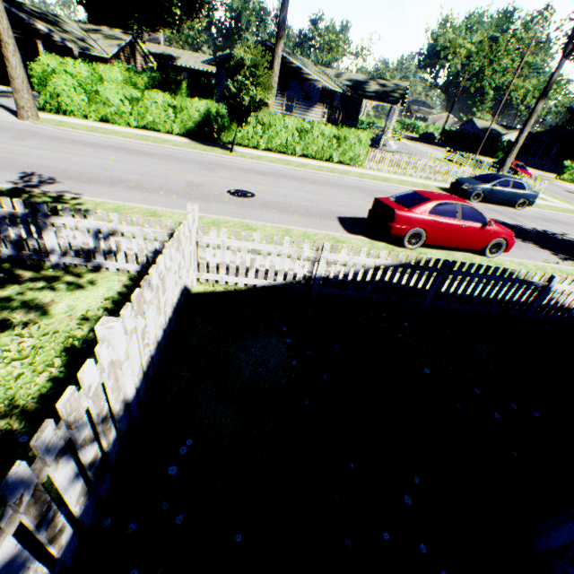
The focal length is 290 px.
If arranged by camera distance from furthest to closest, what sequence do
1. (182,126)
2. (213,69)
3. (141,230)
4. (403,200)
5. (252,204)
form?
(213,69) > (182,126) > (252,204) > (403,200) > (141,230)

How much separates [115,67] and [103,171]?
16.6 metres

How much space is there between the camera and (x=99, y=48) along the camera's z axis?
24.8m

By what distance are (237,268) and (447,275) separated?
14.8 ft

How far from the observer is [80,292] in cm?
512

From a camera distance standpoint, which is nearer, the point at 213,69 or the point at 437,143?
the point at 213,69

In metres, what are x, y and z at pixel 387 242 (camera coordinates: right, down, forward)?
(3.27, -1.44, 9.29)

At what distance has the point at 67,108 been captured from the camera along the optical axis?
17.1 metres

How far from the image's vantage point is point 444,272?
19.2 feet

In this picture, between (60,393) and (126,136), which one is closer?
(60,393)

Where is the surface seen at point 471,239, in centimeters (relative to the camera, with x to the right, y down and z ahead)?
(588, -153, 915)

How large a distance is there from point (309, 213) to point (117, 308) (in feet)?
24.9

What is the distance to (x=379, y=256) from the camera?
5.69 m

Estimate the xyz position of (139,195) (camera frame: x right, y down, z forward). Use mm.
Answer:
(-4799, -2961, 9336)

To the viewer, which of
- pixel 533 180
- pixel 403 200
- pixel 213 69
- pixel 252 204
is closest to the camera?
pixel 403 200

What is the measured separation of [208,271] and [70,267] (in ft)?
8.56

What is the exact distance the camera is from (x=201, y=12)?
36281 millimetres

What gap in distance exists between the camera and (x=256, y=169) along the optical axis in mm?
14914

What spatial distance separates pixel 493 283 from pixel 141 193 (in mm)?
10349

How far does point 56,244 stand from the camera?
209 inches

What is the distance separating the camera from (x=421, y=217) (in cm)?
860

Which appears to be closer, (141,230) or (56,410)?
(56,410)

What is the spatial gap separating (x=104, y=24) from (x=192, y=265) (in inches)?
1931
